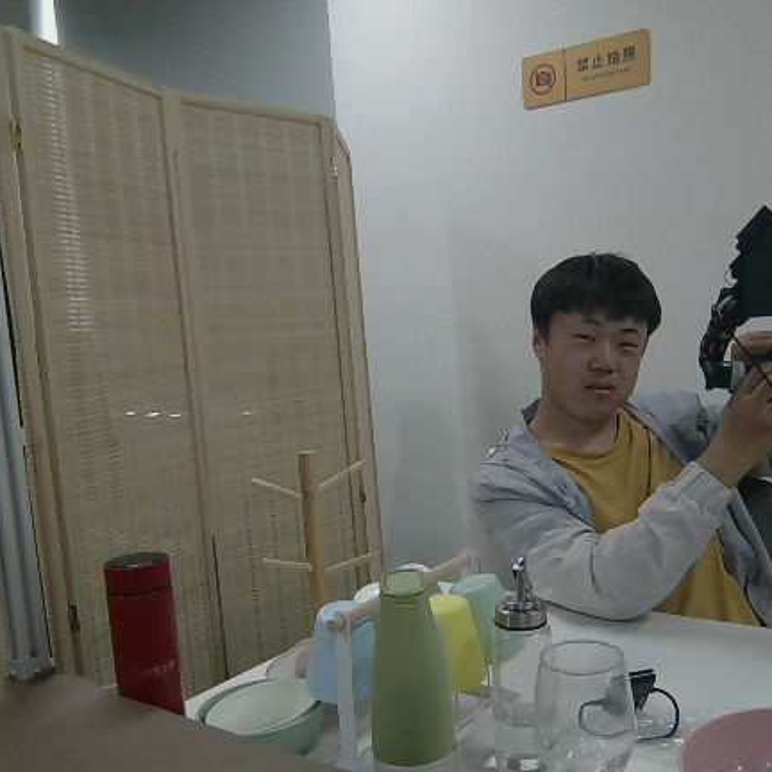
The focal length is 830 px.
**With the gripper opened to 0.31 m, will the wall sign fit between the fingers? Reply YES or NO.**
YES

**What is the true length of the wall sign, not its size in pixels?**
0.38 m

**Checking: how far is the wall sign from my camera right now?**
2.36 m

